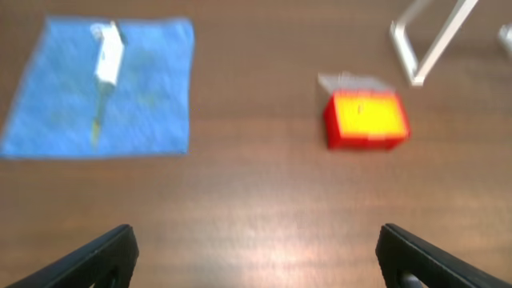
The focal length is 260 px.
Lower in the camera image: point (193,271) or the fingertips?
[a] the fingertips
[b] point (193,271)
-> [b]
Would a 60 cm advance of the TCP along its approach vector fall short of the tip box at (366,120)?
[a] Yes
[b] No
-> [b]
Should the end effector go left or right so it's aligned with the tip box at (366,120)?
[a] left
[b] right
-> [b]
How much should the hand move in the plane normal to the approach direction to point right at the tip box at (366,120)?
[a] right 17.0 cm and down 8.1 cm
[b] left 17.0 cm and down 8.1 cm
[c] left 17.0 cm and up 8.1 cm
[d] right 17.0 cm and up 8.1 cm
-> [a]
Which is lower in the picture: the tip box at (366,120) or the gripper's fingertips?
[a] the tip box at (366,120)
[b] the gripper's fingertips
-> [b]
